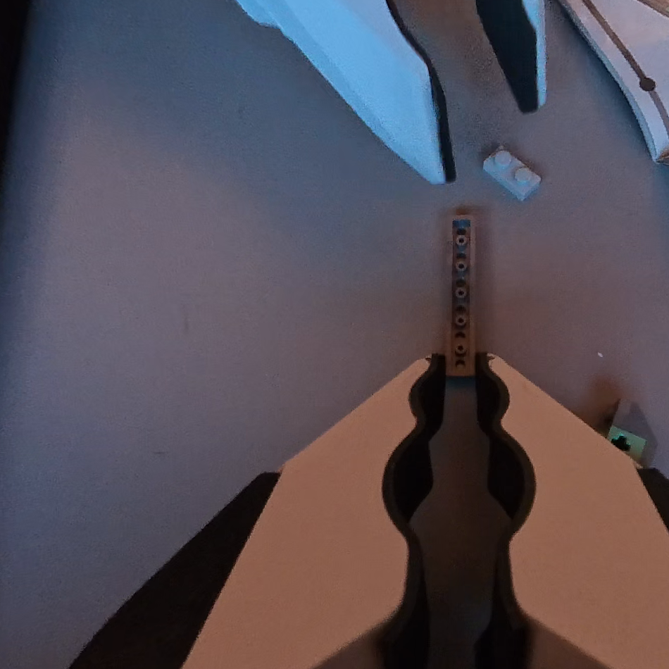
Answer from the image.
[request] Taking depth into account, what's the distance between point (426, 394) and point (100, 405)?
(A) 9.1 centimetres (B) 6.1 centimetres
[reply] A
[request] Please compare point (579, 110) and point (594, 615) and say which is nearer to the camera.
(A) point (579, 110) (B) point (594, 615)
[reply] B
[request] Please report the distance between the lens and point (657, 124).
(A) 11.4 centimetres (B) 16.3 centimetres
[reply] B
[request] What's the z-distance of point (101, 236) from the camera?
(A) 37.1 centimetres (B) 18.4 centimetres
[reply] B
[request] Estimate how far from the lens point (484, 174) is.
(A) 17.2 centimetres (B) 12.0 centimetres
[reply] A
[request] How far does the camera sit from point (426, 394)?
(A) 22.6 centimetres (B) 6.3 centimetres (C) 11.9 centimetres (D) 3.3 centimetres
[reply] C
